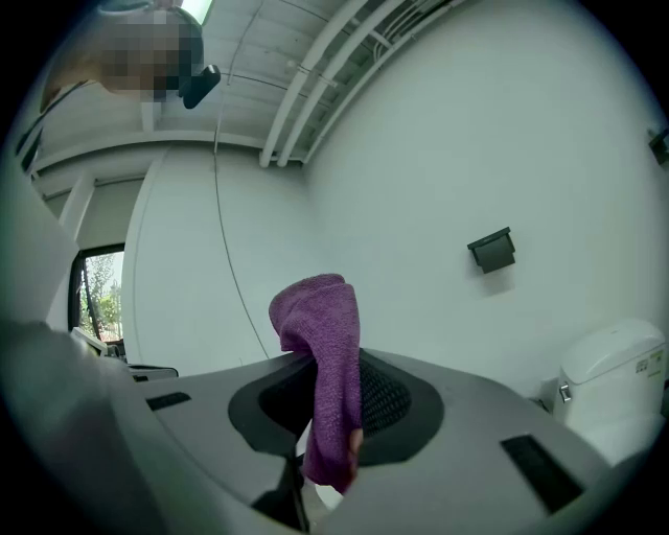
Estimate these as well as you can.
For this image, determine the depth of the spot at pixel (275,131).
Maybe 42.8 in.

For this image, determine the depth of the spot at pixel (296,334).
Maybe 3.9 in.

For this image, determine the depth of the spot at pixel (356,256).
Maybe 46.2 in.

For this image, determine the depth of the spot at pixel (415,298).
Maybe 33.0 in.

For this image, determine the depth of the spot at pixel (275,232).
Maybe 49.9 in.

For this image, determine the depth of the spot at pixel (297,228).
Maybe 55.4 in.

